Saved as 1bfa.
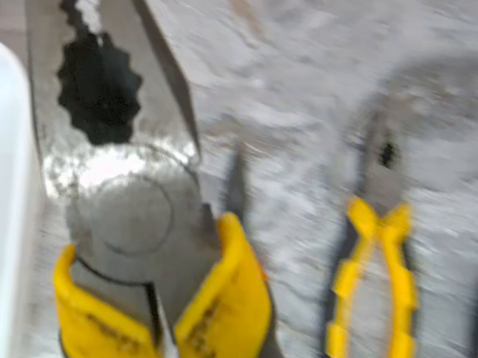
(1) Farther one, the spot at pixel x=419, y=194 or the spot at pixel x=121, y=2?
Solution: The spot at pixel x=419, y=194
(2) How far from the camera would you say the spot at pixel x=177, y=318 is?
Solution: 7.6 cm
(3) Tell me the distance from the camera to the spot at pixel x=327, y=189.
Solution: 33.4 cm
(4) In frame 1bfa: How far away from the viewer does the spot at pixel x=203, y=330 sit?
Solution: 7.6 cm
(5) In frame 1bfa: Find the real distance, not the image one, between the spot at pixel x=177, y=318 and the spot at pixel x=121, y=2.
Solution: 4.7 cm
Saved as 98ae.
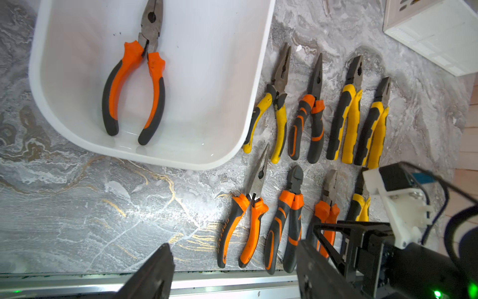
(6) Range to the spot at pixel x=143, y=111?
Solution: 19.1 cm
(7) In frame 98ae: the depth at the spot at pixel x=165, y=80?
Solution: 19.6 cm
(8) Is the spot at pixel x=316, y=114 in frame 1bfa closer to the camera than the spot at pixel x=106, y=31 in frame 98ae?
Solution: No
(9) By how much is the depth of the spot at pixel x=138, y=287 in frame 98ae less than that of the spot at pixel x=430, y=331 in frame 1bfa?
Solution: 27.2 cm
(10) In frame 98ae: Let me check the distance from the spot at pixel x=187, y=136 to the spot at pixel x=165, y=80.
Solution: 6.5 cm
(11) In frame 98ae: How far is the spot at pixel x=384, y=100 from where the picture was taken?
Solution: 31.7 cm
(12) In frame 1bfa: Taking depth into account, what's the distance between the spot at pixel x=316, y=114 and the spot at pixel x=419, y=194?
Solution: 7.7 cm
